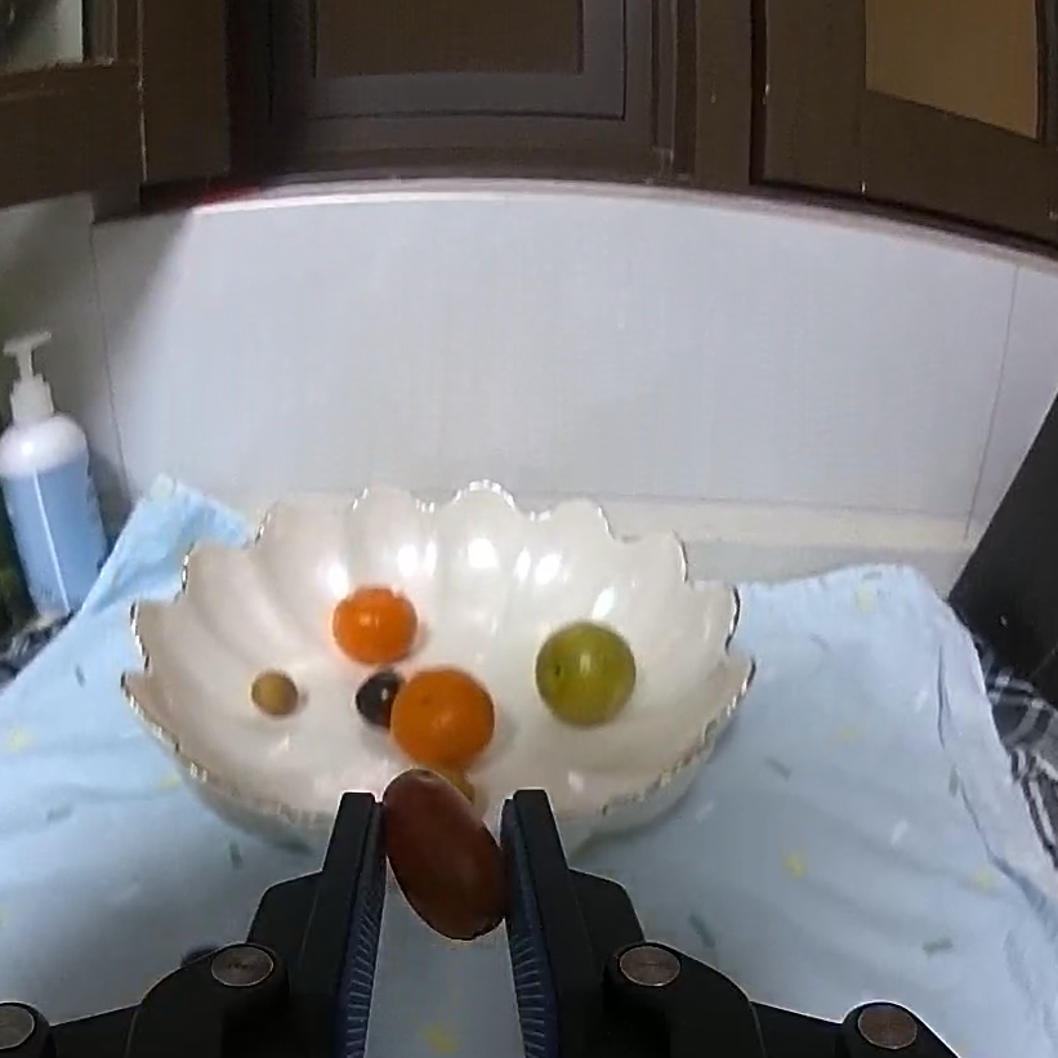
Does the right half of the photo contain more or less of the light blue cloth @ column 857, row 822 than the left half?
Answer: more
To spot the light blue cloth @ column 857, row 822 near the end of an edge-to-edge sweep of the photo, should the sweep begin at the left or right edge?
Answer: left
